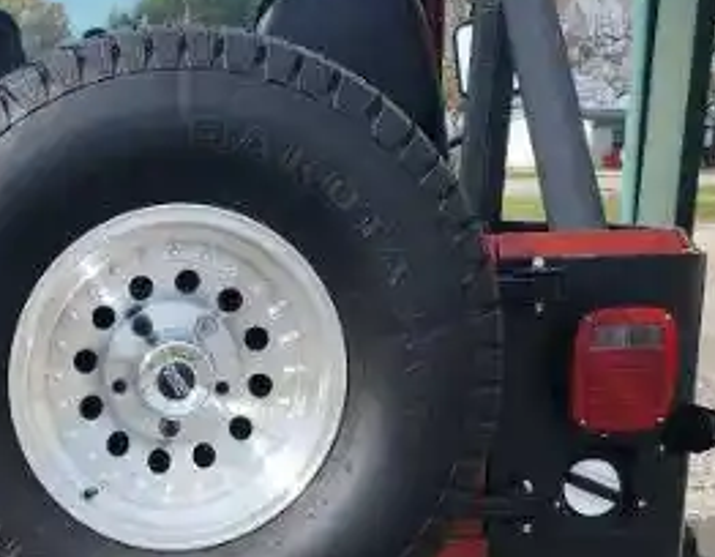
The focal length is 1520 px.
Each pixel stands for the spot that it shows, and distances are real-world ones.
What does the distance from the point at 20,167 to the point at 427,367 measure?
67cm

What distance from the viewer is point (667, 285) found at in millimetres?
2552

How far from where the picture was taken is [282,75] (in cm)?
230

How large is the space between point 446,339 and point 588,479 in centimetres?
46

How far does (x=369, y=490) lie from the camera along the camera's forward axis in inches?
90.3

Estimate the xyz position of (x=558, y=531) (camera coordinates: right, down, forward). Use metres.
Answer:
(0.34, 0.43, 2.60)

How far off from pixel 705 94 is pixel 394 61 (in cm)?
289

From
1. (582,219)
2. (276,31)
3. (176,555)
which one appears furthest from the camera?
(276,31)

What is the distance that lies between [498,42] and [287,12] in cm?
54

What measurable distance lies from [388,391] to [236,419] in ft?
0.80

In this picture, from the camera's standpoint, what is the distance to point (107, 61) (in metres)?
2.27

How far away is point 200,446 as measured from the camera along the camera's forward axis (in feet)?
7.71

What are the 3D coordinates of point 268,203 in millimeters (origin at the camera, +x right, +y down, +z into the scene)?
(-133, -112, 2281)

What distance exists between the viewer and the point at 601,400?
2.55 m

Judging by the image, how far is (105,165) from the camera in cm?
222

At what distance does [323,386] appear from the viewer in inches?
92.3

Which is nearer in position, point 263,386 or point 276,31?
point 263,386

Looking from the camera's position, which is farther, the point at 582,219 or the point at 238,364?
the point at 582,219

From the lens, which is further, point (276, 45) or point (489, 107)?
point (489, 107)

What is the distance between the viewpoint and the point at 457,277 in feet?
7.60

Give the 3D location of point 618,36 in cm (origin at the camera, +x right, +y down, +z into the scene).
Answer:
(927, -865, 5624)

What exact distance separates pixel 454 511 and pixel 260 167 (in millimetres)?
602

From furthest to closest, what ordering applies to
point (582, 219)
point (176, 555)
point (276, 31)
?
point (276, 31) → point (582, 219) → point (176, 555)
